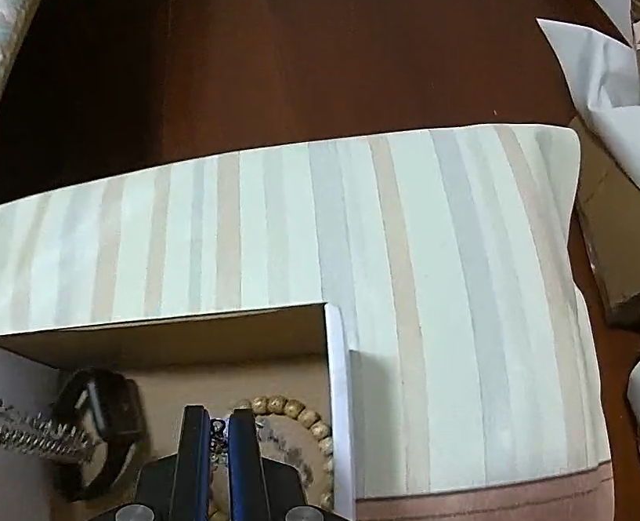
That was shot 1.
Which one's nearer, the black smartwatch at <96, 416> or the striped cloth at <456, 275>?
The black smartwatch

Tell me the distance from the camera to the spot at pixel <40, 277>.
29 centimeters

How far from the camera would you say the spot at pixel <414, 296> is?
26 centimeters

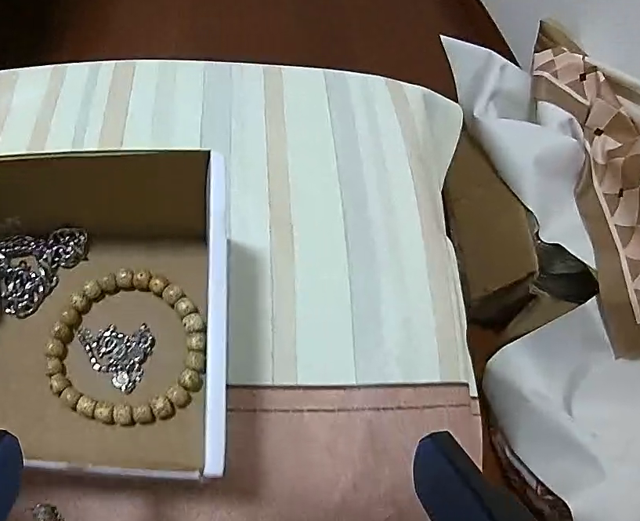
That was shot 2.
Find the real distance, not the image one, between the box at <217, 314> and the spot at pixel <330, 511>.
11 centimeters

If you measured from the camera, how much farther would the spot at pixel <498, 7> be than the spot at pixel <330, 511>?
82 centimeters

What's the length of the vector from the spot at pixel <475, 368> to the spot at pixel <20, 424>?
68 centimeters

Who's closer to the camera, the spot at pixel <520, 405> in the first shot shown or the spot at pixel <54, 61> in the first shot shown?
The spot at pixel <520, 405> in the first shot shown

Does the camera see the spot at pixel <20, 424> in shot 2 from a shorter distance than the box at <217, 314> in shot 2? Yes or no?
No

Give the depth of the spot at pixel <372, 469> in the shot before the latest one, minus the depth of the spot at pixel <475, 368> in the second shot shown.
-51 centimeters

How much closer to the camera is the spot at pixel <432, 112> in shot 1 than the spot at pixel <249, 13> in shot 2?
13 centimeters

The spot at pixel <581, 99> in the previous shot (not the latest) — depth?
60 centimeters

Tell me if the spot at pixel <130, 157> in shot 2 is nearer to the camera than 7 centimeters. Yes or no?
No

